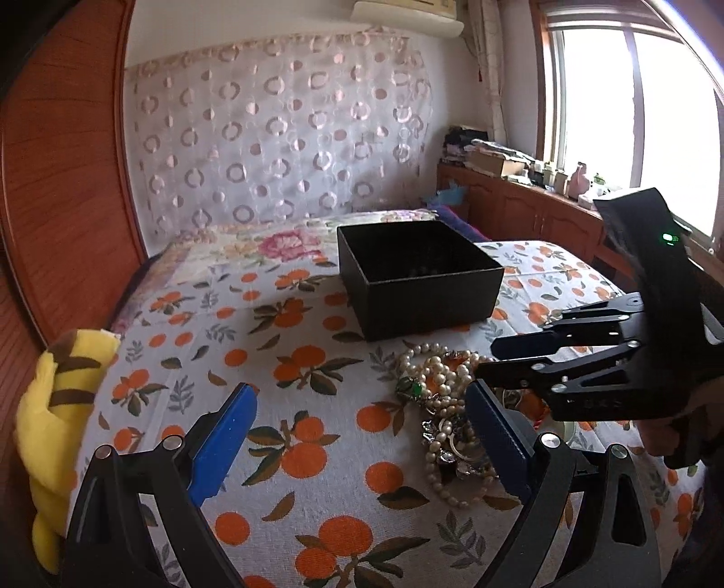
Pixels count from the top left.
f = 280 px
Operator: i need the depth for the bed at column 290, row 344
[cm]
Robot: Around 22.7 centimeters
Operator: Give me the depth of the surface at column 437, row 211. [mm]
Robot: Around 1404 millimeters
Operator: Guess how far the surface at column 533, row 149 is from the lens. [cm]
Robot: Around 149.0 centimeters
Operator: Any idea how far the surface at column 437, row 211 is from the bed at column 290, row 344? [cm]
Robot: Around 138.0 centimeters
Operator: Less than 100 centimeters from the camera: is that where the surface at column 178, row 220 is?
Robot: No
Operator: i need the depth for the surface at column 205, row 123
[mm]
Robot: Around 1385 millimeters
